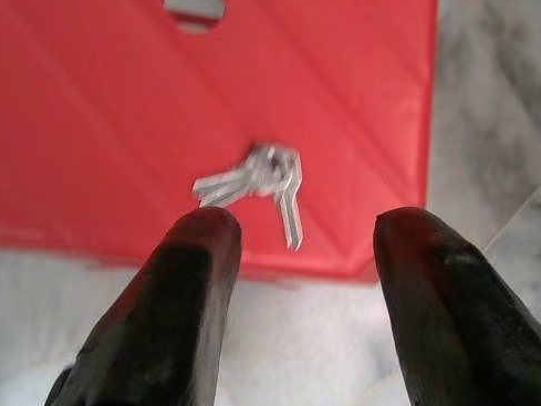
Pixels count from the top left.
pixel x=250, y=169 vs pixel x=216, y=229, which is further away pixel x=250, y=169
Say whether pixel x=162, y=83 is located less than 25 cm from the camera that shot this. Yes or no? yes
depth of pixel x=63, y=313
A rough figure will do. about 60 cm
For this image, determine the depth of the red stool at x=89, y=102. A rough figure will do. about 20 cm
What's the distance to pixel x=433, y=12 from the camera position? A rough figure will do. about 22 cm
